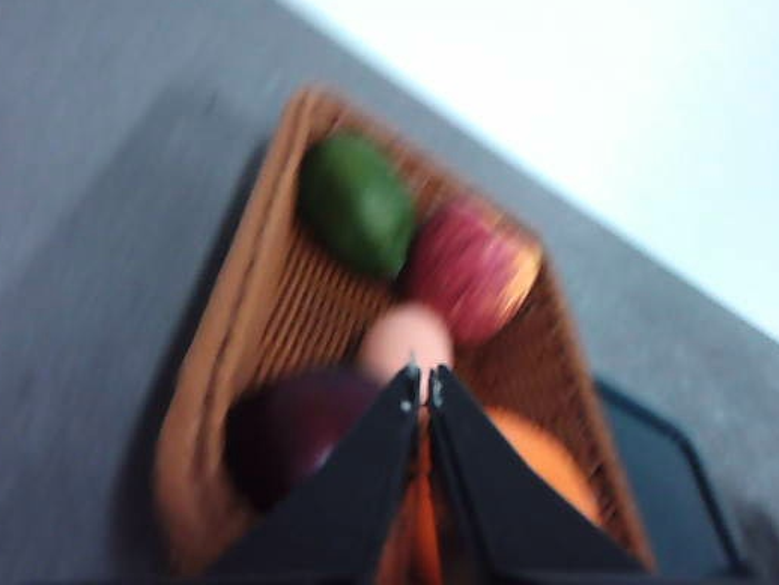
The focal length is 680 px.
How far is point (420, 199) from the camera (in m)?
0.430
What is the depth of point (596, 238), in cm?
78.2
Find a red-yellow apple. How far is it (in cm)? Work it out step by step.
Position in the image: (471, 274)
Edge pixels: (418, 235), (518, 310)
Size in pixels = √((518 - 418)² + (310 - 235)²) = 125 px
True size ≈ 6.8 cm
Distance = focal length · true size / size in pixels = 680 · 6.8 / 125 = 37.0 cm
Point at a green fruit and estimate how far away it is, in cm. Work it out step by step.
Position in the image: (358, 206)
Edge pixels: (322, 245), (398, 169)
Size in pixels = √((398 - 322)² + (245 - 169)²) = 107 px
True size ≈ 5.9 cm
Distance = focal length · true size / size in pixels = 680 · 5.9 / 107 = 37.5 cm
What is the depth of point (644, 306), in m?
0.711
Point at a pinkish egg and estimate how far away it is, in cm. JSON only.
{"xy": [406, 339], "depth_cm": 30.3}
